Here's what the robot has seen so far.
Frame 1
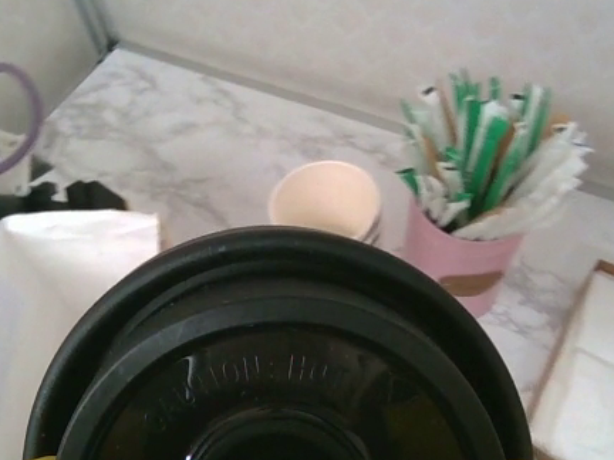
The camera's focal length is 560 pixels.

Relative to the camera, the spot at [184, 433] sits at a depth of 7.6 centimetres.
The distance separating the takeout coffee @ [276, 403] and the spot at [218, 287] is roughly 2.1 centimetres.
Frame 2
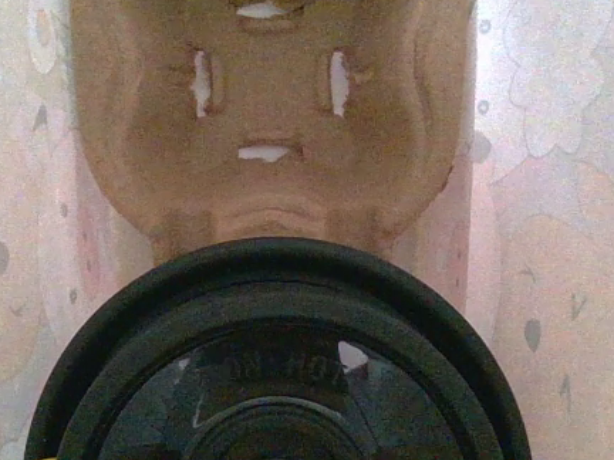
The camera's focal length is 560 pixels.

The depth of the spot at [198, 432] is 7.4 centimetres.
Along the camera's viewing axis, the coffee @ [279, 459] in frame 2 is 7.5 centimetres out.
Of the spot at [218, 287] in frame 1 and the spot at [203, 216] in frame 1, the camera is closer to the spot at [218, 287] in frame 1.
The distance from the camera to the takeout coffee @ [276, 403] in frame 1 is 7.7 centimetres.
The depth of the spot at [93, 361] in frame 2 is 9.1 centimetres.
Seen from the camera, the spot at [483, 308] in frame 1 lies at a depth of 57.6 centimetres.
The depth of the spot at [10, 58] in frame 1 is 80.8 centimetres.
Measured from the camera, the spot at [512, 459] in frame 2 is 9.1 centimetres away.
